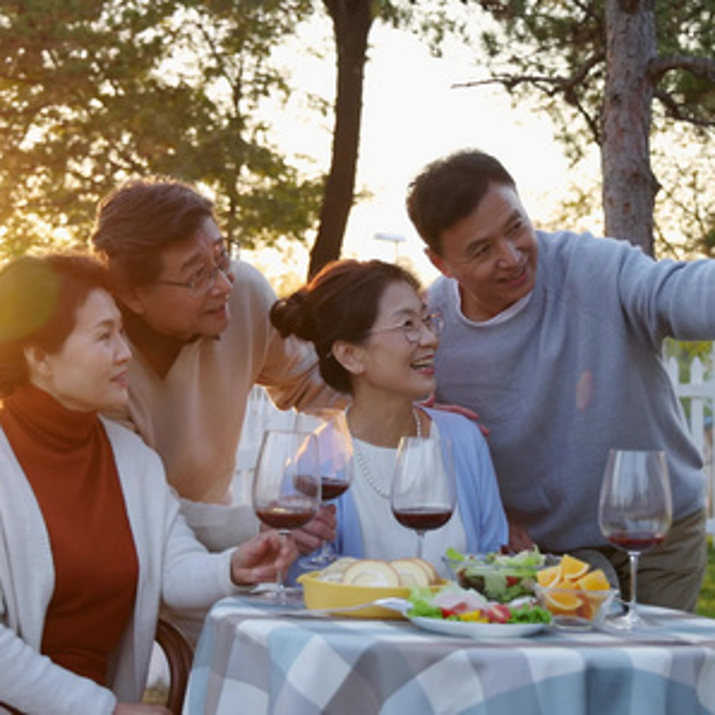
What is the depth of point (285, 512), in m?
2.451
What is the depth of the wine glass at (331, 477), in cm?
259.1
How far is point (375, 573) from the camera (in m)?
2.385
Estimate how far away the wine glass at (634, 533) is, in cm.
227.9
